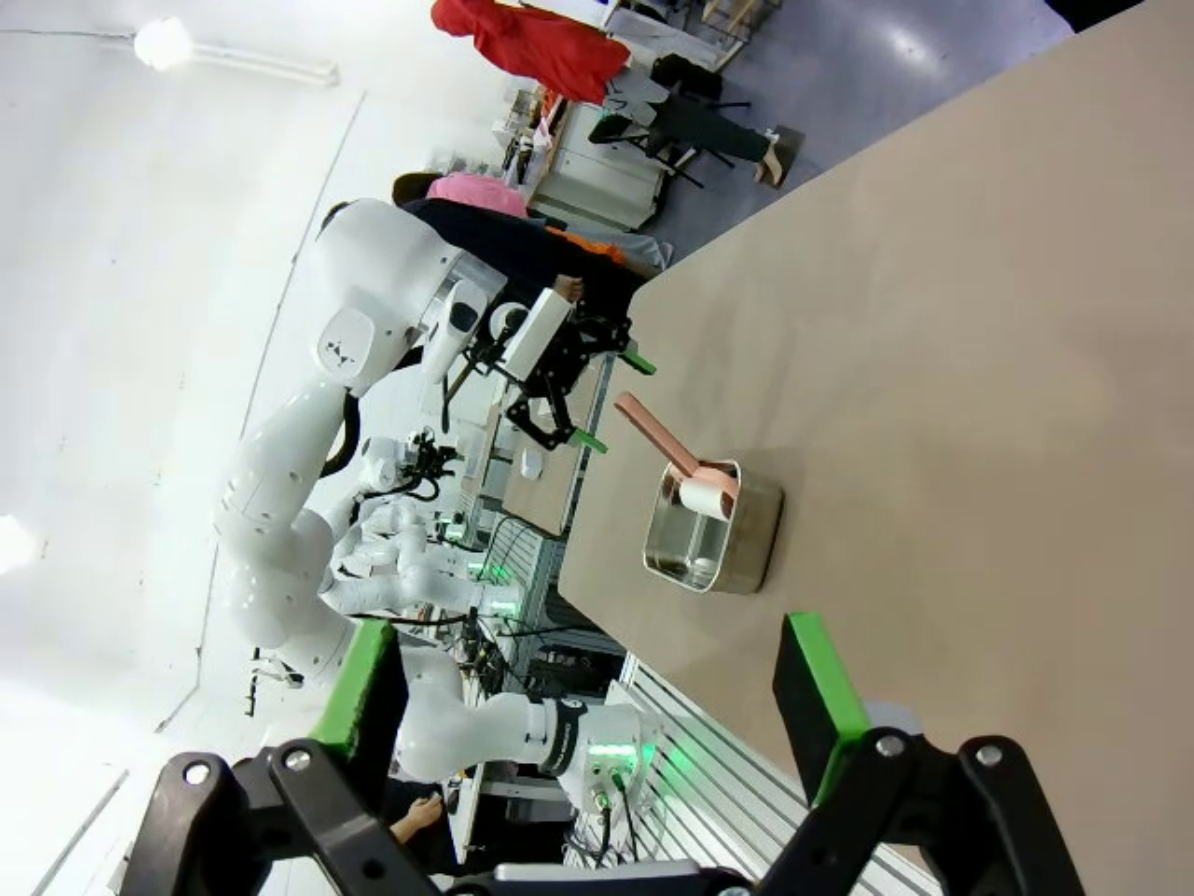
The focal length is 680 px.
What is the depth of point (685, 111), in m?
2.502
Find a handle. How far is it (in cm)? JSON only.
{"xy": [631, 409], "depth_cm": 64.9}
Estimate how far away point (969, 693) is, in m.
0.356
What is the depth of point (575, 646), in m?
2.383
